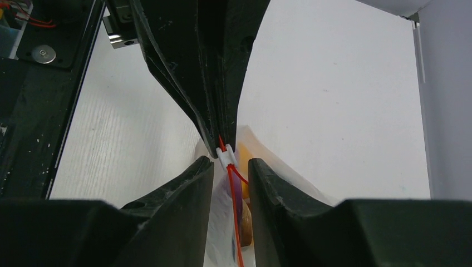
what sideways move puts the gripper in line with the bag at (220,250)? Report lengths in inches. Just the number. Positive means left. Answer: 0.7
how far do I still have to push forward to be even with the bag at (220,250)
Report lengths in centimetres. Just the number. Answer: 1.3
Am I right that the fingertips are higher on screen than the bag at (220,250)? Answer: yes
